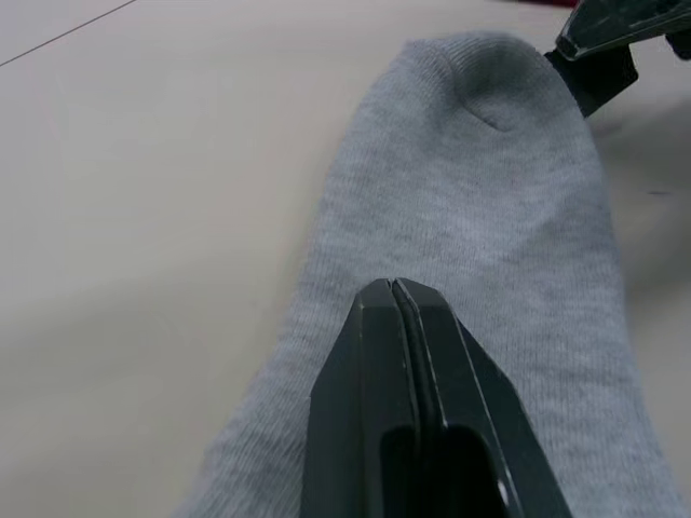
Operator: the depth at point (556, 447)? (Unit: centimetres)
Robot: Around 7.8 centimetres.
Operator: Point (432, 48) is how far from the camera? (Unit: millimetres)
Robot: Around 133 millimetres.
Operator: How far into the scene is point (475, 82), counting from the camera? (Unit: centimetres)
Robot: Around 13.9 centimetres.
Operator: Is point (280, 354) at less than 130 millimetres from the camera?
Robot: Yes.
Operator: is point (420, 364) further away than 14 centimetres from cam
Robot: No.
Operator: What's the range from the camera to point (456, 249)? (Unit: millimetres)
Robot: Around 111 millimetres.
